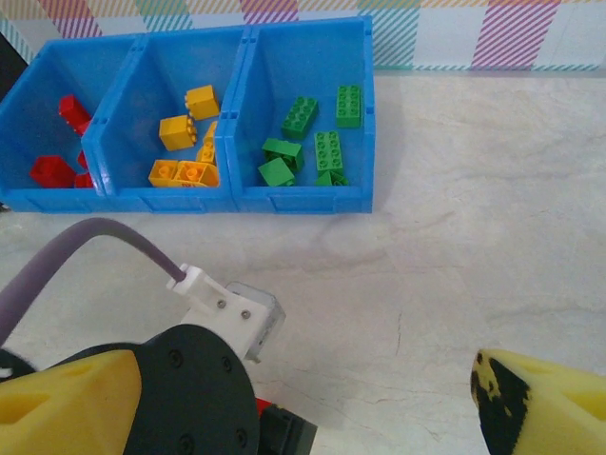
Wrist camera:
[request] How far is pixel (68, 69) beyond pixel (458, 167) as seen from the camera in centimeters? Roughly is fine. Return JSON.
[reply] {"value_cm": 8}
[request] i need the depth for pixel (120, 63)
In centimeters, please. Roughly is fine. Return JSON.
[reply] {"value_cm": 53}
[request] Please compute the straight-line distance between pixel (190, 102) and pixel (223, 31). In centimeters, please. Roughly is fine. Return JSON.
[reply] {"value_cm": 11}
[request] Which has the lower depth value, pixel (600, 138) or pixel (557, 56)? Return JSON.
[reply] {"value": "pixel (600, 138)"}
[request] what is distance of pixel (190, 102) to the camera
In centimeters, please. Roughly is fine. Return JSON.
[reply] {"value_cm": 54}
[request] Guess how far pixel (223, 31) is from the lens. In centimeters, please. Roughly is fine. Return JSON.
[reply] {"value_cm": 48}
